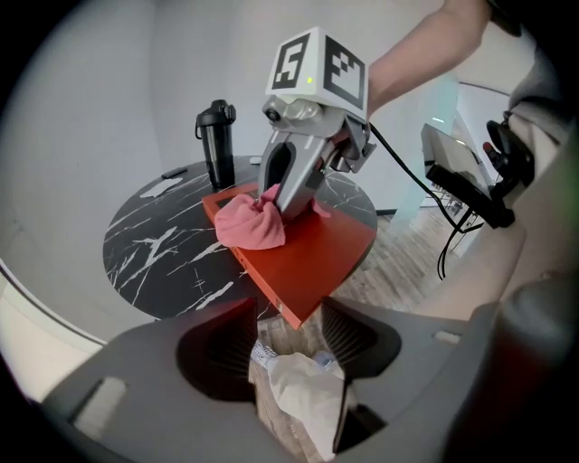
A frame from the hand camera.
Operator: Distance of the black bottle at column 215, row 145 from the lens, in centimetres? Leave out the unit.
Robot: 27.6
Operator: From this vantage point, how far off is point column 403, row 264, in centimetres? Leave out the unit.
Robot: 103.4
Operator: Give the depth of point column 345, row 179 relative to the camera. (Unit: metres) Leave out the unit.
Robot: 0.465
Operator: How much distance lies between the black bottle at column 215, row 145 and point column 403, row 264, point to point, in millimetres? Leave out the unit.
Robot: 1539
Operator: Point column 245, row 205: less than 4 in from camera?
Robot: No.
